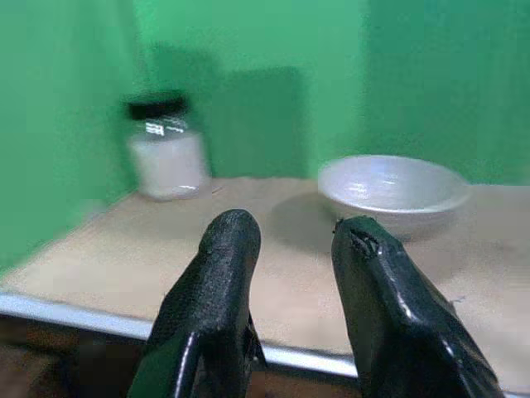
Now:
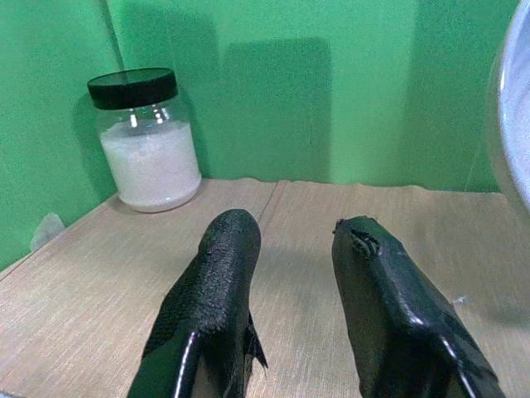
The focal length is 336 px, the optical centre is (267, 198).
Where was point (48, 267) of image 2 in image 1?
[92, 236]
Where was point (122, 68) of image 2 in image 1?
[148, 88]
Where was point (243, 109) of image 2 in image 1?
[240, 120]
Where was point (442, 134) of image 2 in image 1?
[393, 138]
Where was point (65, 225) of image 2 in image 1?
[103, 209]
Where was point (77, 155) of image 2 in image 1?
[113, 155]
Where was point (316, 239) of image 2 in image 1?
[294, 217]
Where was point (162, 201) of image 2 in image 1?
[177, 192]
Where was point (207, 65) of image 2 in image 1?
[213, 87]
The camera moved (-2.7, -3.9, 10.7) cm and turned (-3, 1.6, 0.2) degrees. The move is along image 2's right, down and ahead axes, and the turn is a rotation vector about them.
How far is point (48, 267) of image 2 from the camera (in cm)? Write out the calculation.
In image 1: (92, 236)
Lens distortion: small
With the camera's turn undone = (92, 236) rotated by (3, -1.6, -0.2) degrees = (81, 219)
Shift in y = 219 − 267 = -48 px
Pixels from centre = 219 − 198 = 21 px
Depth = (focal length × move down − pixels from centre × move ahead) / shift = (336 × (-3.9) − 21 × 10.7) / (-48) = (-1310.4 − 224.7) / (-48) = -1535.1 / (-48) = 32.0 cm
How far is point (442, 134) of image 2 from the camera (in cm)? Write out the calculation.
In image 1: (393, 138)
Lens distortion: small
With the camera's turn undone = (393, 138) rotated by (3, -1.6, -0.2) degrees = (383, 120)
Shift in x = 383 − 442 = -59 px
Pixels from centre = 383 − 267 = 116 px
Depth = (focal length × move right − pixels from centre × move ahead) / shift = (336 × (-2.7) − 116 × 10.7) / (-59) = (-907.2 − 1241.2) / (-59) = -2148.4 / (-59) = 36.4 cm
